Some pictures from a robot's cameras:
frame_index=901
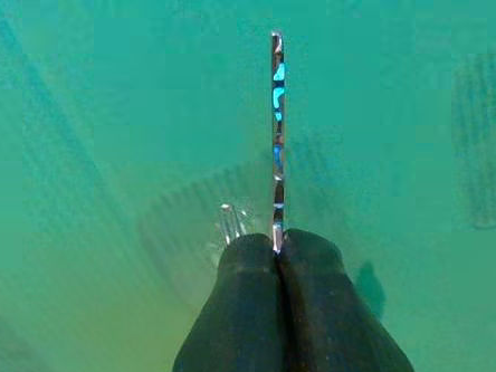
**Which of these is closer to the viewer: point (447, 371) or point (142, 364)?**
point (142, 364)

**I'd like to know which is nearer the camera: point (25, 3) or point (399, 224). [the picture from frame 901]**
point (25, 3)

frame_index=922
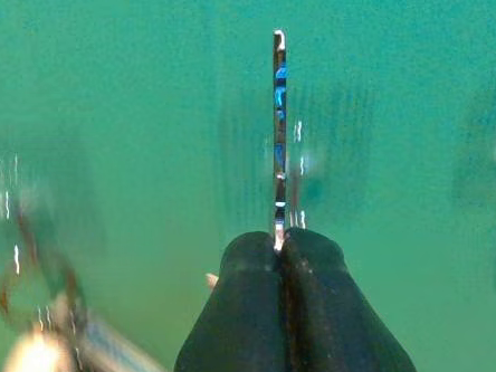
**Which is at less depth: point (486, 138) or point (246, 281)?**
point (246, 281)

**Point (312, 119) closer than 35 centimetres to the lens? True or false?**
true

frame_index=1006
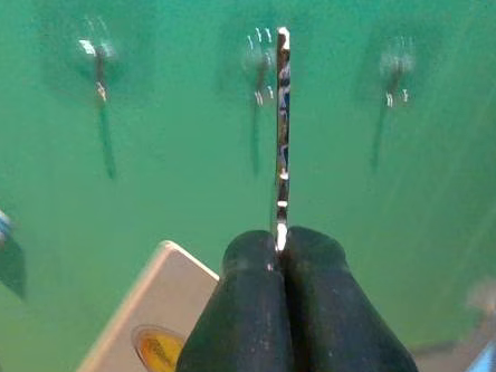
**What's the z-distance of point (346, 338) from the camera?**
6.2 centimetres

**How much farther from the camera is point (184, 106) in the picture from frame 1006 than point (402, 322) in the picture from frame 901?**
10.2 centimetres

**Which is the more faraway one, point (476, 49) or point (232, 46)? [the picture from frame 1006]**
point (476, 49)

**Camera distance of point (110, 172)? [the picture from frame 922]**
16.2 centimetres

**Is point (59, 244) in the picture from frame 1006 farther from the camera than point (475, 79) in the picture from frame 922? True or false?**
true

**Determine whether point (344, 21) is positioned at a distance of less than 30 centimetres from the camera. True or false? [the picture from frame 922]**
true

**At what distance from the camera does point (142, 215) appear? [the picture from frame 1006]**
29.2 centimetres

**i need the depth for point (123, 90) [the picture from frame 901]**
10.8 centimetres

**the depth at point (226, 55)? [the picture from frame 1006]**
24.8 centimetres

